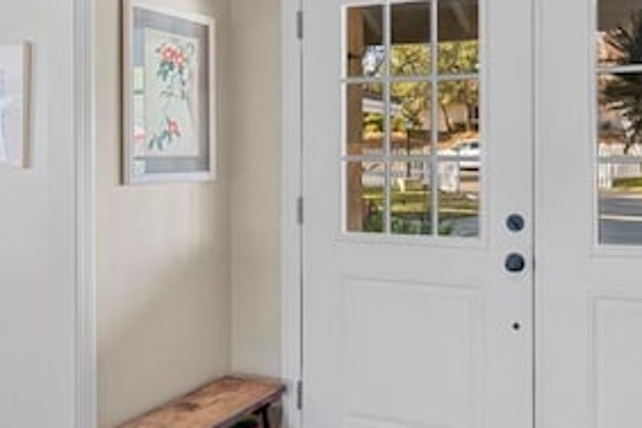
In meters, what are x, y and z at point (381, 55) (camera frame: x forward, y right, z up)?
(3.31, 0.24, 0.64)

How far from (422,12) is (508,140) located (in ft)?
2.01

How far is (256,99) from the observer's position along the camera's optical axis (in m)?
3.55

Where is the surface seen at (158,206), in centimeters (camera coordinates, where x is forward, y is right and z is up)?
(318, -63, 3)

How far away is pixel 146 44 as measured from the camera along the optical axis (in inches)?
120

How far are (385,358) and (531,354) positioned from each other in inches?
22.9

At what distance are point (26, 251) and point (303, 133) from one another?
1.20 meters

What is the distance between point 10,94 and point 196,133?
0.76 metres

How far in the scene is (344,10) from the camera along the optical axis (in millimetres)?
3361

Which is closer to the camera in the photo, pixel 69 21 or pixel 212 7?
pixel 69 21

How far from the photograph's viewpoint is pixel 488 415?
10.5 feet

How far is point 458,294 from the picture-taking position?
127 inches

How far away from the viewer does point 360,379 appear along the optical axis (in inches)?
135

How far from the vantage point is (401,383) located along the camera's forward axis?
3346 mm

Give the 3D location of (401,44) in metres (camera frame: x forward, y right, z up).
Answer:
(3.27, 0.32, 0.68)

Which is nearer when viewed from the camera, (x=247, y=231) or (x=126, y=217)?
(x=126, y=217)

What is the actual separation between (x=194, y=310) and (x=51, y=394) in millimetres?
745

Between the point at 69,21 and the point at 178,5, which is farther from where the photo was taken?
the point at 178,5

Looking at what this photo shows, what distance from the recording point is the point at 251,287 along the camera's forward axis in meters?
3.64

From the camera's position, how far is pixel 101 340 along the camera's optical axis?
9.53 ft

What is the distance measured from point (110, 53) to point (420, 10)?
1.21 m
